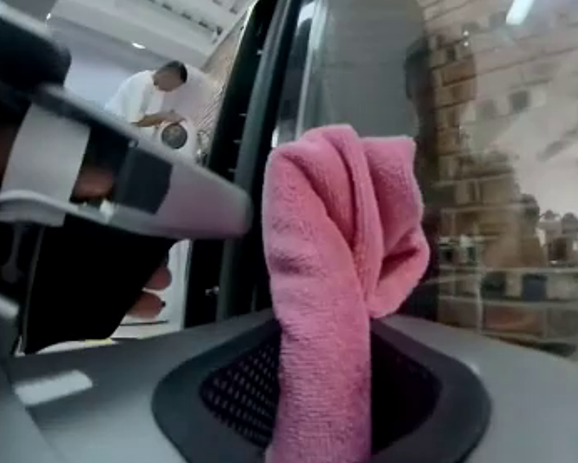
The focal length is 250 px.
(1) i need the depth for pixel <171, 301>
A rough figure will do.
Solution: ~1.01 metres
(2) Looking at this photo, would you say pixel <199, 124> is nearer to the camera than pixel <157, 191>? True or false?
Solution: false
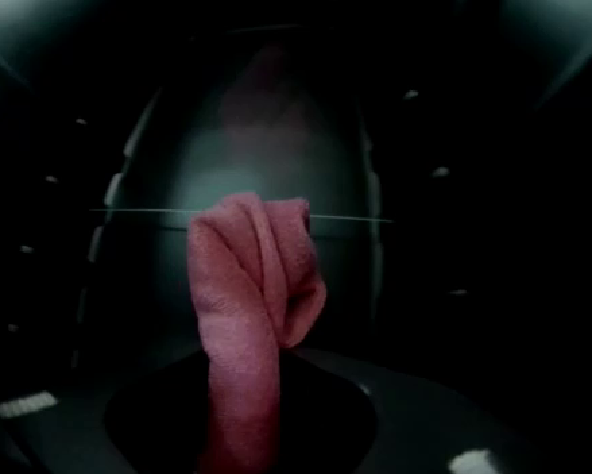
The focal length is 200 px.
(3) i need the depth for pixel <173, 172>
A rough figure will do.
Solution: ~0.18 metres
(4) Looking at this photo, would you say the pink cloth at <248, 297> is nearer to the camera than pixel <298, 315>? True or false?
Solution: true
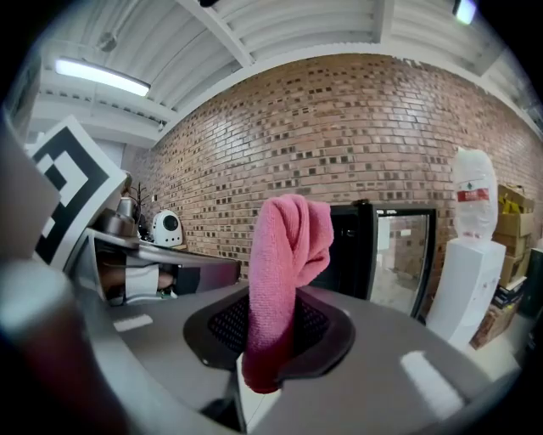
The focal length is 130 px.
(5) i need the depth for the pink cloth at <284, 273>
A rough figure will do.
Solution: ~0.08 metres
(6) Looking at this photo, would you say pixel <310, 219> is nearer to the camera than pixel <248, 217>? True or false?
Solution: true
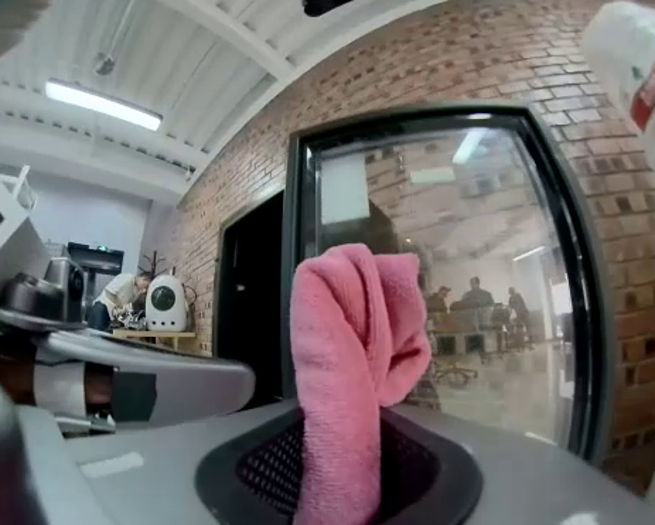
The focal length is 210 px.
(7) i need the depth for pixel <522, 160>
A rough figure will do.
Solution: ~0.21 metres
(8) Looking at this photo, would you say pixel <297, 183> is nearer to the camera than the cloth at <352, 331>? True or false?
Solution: false
